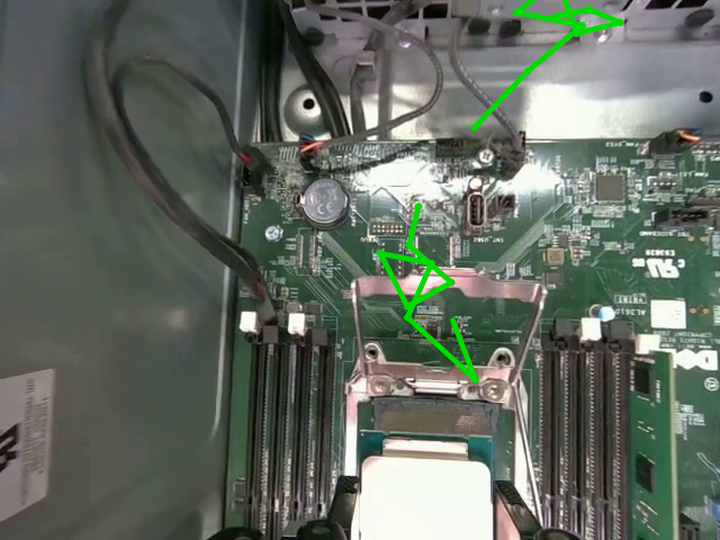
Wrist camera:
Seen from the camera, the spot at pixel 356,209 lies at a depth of 8 in.
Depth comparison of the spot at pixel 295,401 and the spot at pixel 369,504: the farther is the spot at pixel 295,401.
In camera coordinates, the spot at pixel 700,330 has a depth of 7 in.
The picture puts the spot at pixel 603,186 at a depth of 7 in.
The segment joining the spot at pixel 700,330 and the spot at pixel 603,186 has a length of 3 in.
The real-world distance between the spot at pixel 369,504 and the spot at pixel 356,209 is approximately 5 in.
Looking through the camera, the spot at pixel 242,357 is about 8 in away.
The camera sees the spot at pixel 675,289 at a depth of 7 in.
